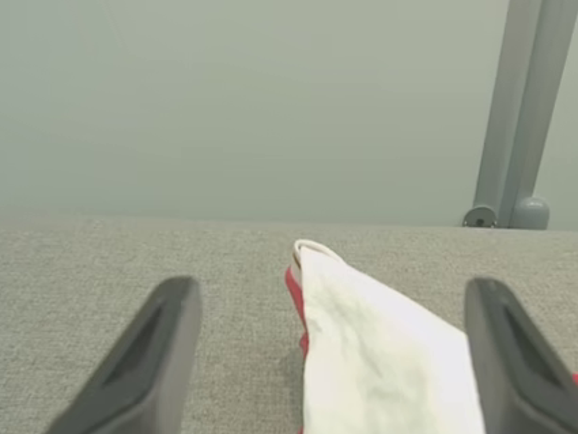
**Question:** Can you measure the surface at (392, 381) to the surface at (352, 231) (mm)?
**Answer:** About 213 millimeters

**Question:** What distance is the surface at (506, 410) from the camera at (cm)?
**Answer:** About 8.3 centimeters

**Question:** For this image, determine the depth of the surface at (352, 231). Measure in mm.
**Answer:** About 405 millimeters

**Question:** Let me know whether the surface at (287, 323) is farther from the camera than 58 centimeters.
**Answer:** No

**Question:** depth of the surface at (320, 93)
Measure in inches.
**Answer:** About 26.6 inches

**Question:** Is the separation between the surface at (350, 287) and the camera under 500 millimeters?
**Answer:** Yes

